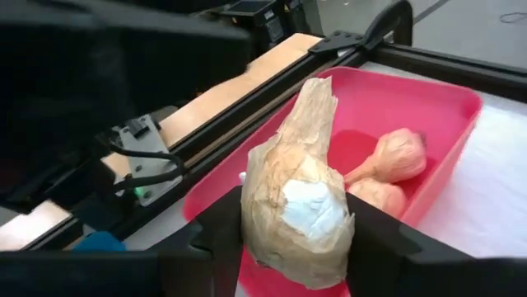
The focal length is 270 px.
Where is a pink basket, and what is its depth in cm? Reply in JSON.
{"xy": [387, 103], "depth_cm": 22.5}
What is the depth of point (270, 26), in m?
1.790
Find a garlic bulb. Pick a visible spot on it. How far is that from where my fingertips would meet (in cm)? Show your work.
Where the fingertips would meet: pixel (291, 195), depth ≈ 10.9 cm
Garlic bulb: pixel (396, 163), depth ≈ 19.5 cm
Forward = object depth - fingertip depth = 19.5 - 10.9 = 8.6 cm
Right of the fingertips ≈ 8.5 cm
Down from the fingertips ≈ -0.8 cm
Straight-line distance = √(forward² + right² + down²) = √(8.6² + 8.5² + (-0.8)²) = 12.1 cm
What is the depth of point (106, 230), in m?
0.269
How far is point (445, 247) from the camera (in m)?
0.062
